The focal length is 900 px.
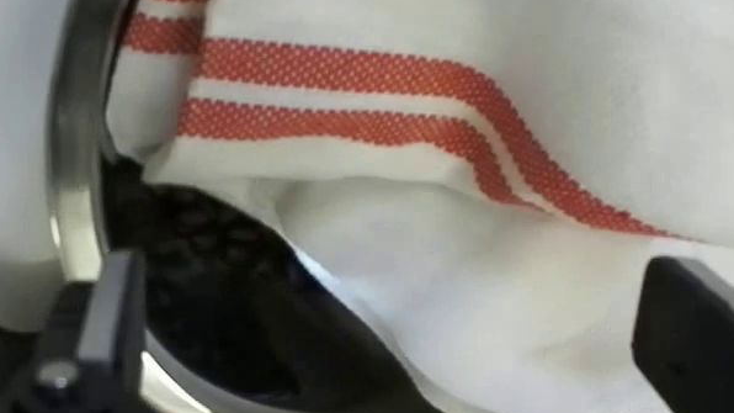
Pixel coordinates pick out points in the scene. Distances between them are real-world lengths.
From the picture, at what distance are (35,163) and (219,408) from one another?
89 mm

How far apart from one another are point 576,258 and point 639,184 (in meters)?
0.045

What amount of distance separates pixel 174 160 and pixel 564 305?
0.358ft

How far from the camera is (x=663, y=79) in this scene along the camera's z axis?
0.192 m

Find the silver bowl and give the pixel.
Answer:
(76,109)

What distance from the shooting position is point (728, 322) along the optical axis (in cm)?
14.3

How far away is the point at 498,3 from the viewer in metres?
0.196

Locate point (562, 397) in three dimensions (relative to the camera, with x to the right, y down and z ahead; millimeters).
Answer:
(50, 50, 249)

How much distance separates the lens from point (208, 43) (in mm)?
187

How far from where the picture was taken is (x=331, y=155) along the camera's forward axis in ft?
0.691

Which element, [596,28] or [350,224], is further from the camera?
[350,224]

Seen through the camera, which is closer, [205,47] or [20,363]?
[205,47]

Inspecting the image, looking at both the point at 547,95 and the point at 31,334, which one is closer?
the point at 547,95

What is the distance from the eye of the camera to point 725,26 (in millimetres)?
189

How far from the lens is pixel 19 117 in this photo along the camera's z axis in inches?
9.69

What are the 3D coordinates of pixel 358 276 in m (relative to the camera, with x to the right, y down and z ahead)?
(-0.003, 0.018, 0.241)

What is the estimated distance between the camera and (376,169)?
21.7cm
